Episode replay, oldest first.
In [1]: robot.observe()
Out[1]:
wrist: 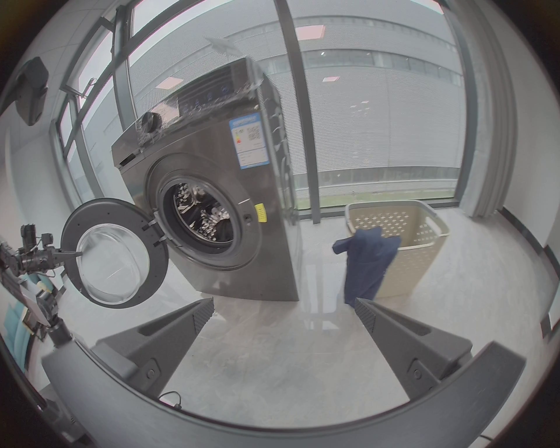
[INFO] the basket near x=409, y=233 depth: 58.7 centimeters.
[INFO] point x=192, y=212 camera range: 70.3 centimeters.
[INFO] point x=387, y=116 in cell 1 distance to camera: 75.8 centimeters.
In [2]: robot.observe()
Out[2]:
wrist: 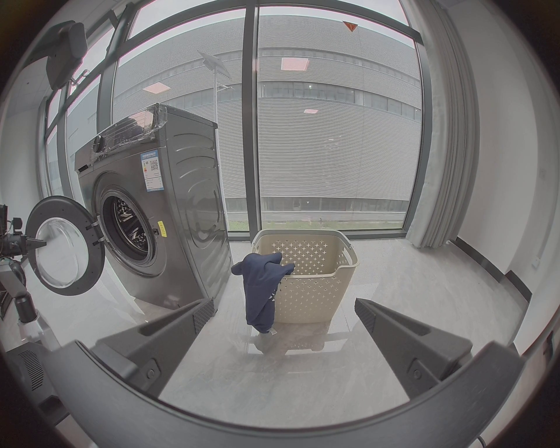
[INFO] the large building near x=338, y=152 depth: 102.2 centimeters.
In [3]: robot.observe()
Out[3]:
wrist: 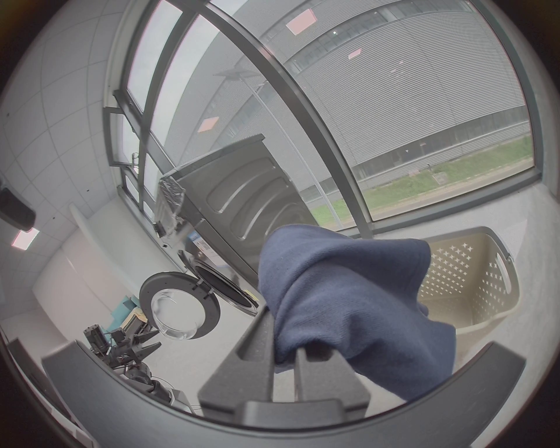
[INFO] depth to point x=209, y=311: 68.9 centimeters.
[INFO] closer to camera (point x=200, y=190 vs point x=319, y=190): Point x=200, y=190.
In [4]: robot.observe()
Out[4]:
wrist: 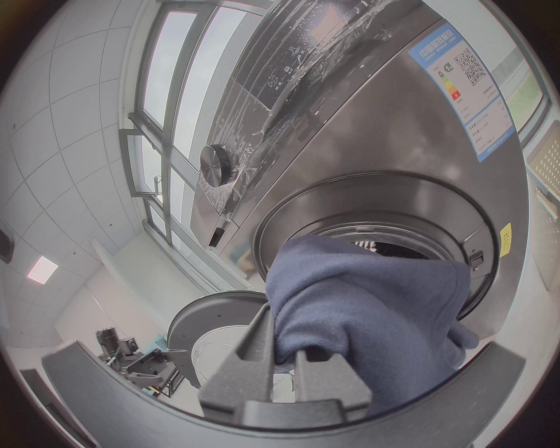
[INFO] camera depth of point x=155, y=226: 316.5 centimeters.
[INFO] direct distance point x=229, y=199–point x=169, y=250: 404.5 centimeters.
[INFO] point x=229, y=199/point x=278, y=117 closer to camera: Point x=278, y=117.
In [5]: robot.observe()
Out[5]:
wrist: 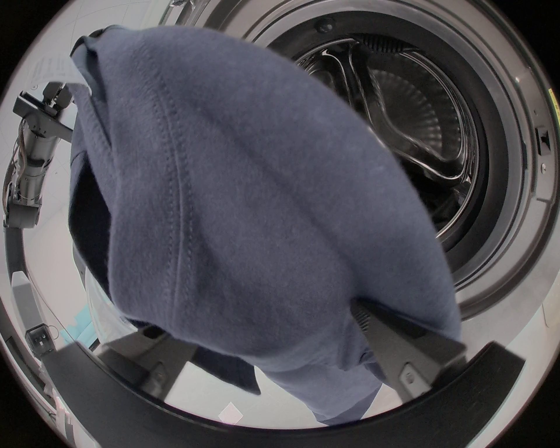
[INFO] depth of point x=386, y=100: 22.2 centimeters.
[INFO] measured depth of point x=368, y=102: 24.4 centimeters.
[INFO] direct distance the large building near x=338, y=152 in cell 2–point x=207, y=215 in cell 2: 98.8 centimeters.
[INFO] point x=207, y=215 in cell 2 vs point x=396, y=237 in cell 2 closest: Point x=207, y=215 in cell 2.
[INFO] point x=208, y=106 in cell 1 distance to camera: 24.5 centimeters.
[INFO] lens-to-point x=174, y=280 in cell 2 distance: 49.2 centimeters.
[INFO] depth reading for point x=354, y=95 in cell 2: 82.7 centimeters.
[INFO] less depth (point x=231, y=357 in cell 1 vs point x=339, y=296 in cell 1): Point x=231, y=357 in cell 1.
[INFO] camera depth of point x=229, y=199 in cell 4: 22.2 centimeters.
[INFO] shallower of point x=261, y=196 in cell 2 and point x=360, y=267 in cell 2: Point x=360, y=267 in cell 2.
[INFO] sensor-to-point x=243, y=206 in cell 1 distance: 39.5 centimeters.
